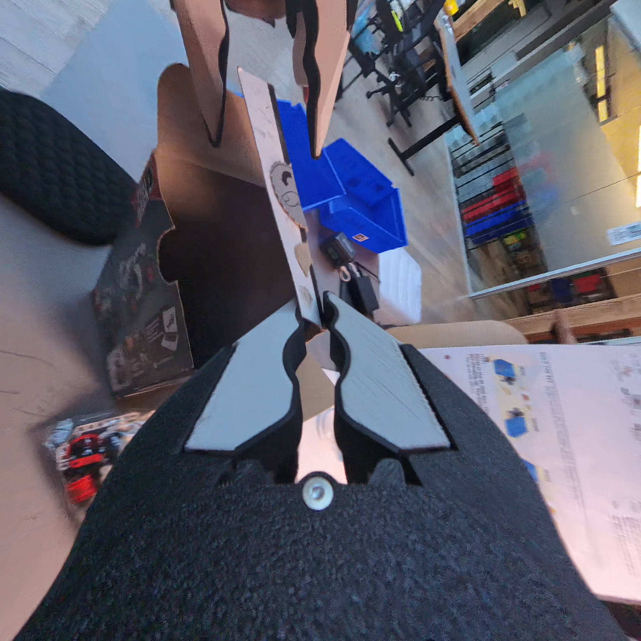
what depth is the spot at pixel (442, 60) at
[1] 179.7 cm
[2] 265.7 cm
[2]

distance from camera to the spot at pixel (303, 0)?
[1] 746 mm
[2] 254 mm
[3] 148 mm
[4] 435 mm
[3]

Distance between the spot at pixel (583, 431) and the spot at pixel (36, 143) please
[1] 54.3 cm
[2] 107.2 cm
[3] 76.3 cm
[3]

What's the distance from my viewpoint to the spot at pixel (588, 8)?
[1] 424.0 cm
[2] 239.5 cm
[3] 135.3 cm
[1]

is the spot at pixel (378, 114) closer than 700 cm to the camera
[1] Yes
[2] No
[1]

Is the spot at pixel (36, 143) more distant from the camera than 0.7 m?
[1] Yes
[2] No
[2]

